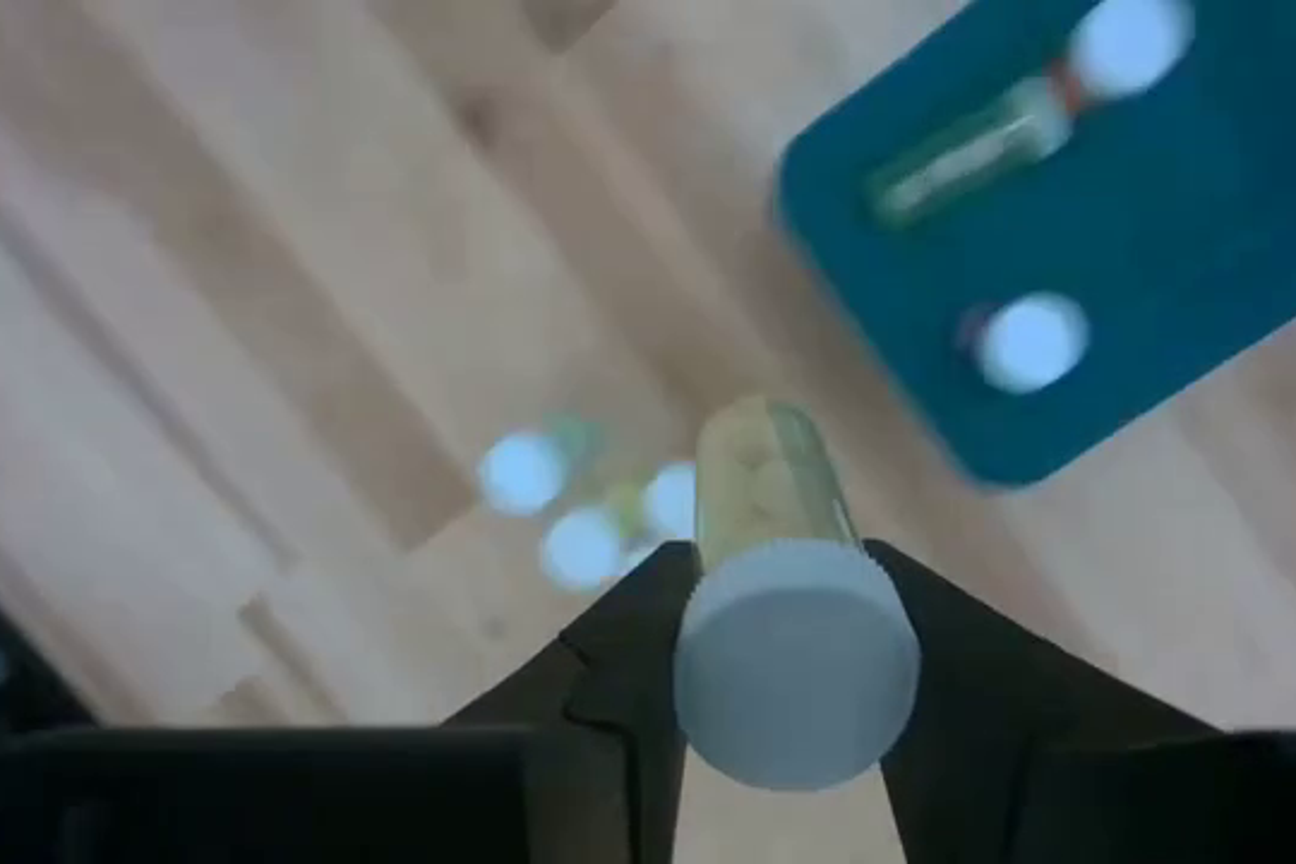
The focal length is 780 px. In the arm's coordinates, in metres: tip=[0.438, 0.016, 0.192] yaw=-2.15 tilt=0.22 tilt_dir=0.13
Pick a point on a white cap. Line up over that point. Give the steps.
White cap: pixel (790, 661)
Going straight down, the gripper lands at: (778, 569)
Gap right in the image: about 0.003 m
Gap up in the image: about 0.003 m
Image right, in the arm's axes = (cos(yaw), sin(yaw)) = (cos(-2.15), sin(-2.15)) = (-0.547, -0.837)
Image up, in the arm's axes = (-sin(yaw), cos(yaw)) = (0.837, -0.547)
Move = gap right * image right + gap up * image up = 0.003 * (-0.547, -0.837) + 0.003 * (0.837, -0.547) = (0.001, -0.004) m
Target = tip + move = (0.438, 0.016) + (0.001, -0.004) = (0.439, 0.012) m
Distance to move = sqrt(0.001^2 + (-0.004)^2) = 0.004 m
Lined up before the move (within 0.02 m)? 0.004 < 0.02, so yes
